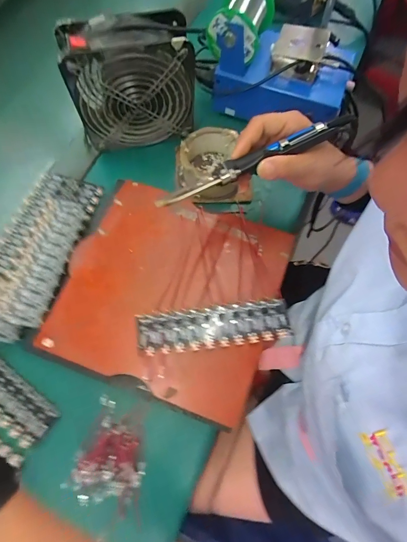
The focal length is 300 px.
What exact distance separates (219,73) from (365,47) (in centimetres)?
31.9

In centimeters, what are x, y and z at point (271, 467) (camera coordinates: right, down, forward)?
(10.5, 30.2, 46.3)

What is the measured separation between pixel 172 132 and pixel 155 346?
0.31m

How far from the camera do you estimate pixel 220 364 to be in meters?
0.32

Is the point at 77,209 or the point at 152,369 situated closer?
the point at 152,369

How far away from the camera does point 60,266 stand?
36.2 cm

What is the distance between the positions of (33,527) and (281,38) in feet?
1.90

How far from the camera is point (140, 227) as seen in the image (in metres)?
0.37

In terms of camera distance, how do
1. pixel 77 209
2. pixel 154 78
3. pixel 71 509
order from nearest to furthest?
1. pixel 71 509
2. pixel 154 78
3. pixel 77 209

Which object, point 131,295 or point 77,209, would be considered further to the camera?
point 77,209

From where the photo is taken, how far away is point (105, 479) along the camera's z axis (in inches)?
12.23

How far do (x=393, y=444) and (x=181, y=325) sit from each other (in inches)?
8.14

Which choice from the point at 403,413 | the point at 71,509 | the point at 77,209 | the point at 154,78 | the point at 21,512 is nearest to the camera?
the point at 403,413

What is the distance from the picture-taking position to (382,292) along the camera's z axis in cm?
26.8

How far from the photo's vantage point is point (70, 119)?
22.70 inches

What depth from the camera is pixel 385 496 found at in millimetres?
186

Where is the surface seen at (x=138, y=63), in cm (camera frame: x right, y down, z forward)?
(-7.3, -23.2, 33.8)

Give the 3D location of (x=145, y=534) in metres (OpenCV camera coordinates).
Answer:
(-0.057, 0.260, 0.296)

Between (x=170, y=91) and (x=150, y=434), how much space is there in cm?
40.6

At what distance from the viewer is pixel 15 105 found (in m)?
0.54

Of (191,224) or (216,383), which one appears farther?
(191,224)

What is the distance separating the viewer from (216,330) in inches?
12.87

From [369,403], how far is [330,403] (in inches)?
1.36
